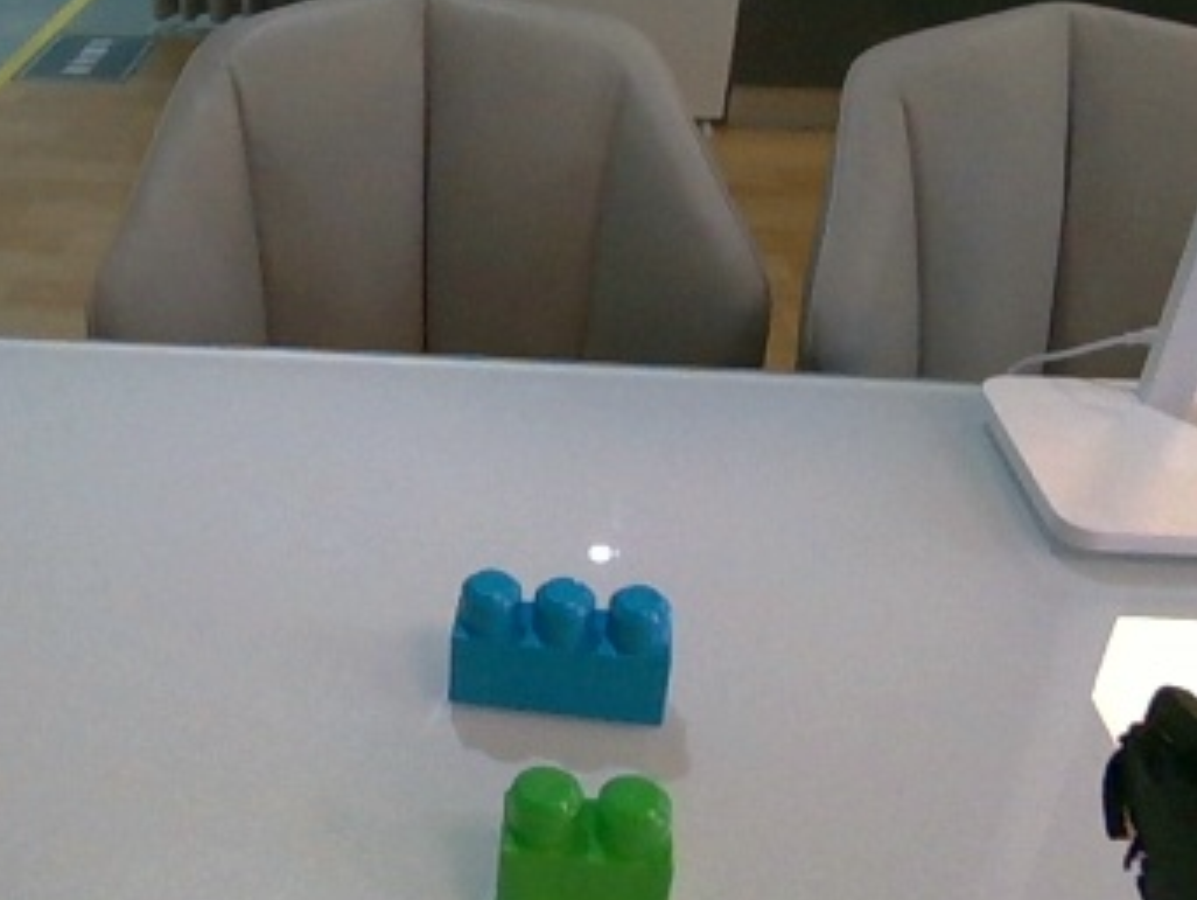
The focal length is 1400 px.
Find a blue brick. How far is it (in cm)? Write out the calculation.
Position in the image: (547, 653)
Endpoints: (452, 636), (671, 658)
Apparent span = sqrt((671 - 452)**2 + (658 - 636)**2) = 220 px
Real span ~ 9.4 cm
Distance = focal length * real span / apparent span = 1400 * 9.4 / 220 = 59.8 cm
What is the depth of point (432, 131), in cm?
99.4
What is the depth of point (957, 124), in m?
0.979
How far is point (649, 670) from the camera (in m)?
0.595
